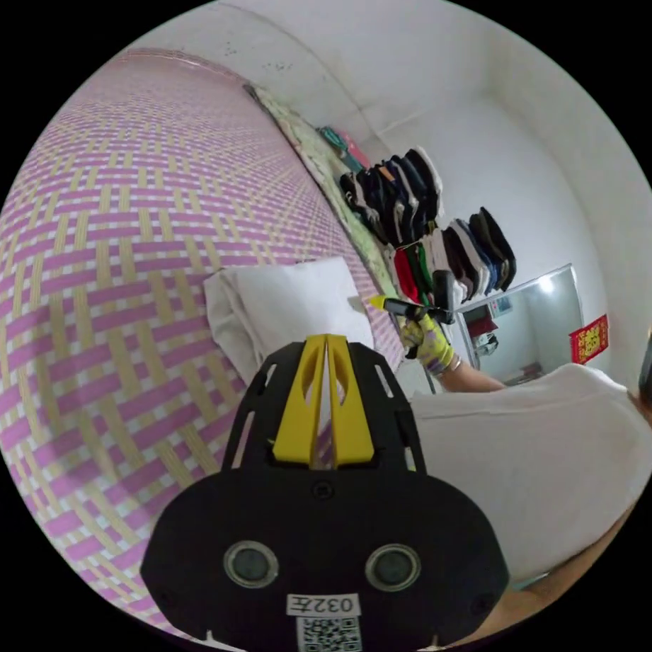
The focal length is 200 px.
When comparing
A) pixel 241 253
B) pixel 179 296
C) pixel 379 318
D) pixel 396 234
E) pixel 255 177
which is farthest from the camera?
pixel 396 234

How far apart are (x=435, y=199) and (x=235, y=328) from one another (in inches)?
44.03

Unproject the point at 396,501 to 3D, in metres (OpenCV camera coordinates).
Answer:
(0.019, 0.048, 0.040)

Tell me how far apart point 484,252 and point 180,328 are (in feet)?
3.323

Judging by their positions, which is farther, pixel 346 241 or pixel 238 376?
pixel 346 241

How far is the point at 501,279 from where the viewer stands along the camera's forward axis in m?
0.732

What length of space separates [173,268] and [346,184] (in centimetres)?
97.7

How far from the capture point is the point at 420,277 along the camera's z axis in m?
0.831

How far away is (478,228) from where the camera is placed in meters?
0.667

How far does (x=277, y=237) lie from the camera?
1.375 feet

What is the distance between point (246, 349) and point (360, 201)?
91.7cm

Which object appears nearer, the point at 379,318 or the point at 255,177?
the point at 255,177

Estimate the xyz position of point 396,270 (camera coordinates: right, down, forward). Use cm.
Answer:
(33.0, -26.6, 88.7)

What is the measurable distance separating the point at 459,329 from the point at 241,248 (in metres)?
2.298

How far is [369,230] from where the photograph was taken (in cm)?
98.9

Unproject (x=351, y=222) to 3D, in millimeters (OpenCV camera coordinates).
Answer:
(114, -475, 844)

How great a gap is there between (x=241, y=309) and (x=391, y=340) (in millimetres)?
594

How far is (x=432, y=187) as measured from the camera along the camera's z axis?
76.0 centimetres

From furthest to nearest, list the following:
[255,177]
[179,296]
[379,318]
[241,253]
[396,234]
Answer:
[396,234] → [379,318] → [255,177] → [241,253] → [179,296]

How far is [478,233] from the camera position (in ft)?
2.185

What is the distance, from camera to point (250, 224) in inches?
14.27

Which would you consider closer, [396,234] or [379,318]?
[379,318]

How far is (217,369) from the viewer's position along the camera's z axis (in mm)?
210
